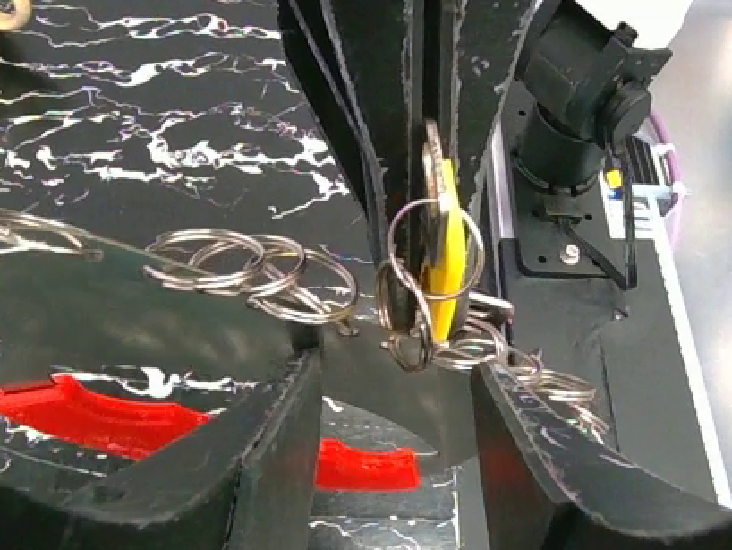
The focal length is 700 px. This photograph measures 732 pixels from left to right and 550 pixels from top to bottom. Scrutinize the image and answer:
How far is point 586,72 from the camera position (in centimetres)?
41.6

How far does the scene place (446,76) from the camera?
12.2cm

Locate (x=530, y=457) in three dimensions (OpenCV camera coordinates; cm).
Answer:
(2.0, 2.3, 8.5)

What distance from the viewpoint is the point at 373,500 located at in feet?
1.31

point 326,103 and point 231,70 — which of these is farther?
point 231,70

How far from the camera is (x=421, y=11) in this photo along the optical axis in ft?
0.39

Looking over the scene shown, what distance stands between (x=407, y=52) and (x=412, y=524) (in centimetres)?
33.0

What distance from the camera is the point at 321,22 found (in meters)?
0.14

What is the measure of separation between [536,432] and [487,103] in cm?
6.1

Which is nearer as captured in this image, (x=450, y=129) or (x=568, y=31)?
(x=450, y=129)

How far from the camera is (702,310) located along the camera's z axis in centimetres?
48.4

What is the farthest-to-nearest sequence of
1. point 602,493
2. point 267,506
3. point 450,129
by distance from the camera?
1. point 450,129
2. point 267,506
3. point 602,493

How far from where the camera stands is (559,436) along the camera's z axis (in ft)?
0.31

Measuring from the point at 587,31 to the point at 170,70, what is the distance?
1.075ft

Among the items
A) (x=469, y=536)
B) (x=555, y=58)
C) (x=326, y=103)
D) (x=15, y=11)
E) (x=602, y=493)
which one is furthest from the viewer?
(x=15, y=11)

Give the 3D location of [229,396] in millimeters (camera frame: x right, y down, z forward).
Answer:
(-81, 73, 425)

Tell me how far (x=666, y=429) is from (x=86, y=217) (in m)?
0.41

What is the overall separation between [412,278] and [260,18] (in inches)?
21.03

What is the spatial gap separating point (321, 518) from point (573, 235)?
0.26 m

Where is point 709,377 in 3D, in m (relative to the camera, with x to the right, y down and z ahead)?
(0.233, 0.069, 0.457)

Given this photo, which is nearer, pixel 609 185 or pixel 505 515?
pixel 505 515

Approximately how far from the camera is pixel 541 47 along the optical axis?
1.415ft

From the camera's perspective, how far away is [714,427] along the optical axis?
0.44m
